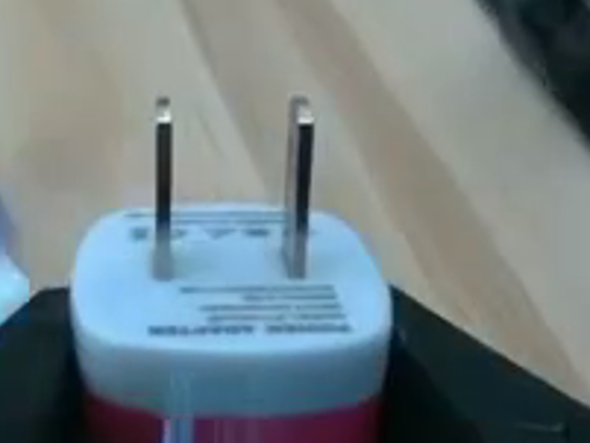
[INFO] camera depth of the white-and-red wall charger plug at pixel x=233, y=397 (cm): 8.0
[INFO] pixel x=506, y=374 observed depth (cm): 8.6
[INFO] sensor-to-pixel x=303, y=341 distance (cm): 8.1
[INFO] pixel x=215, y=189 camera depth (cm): 38.7
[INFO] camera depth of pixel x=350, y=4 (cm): 45.9
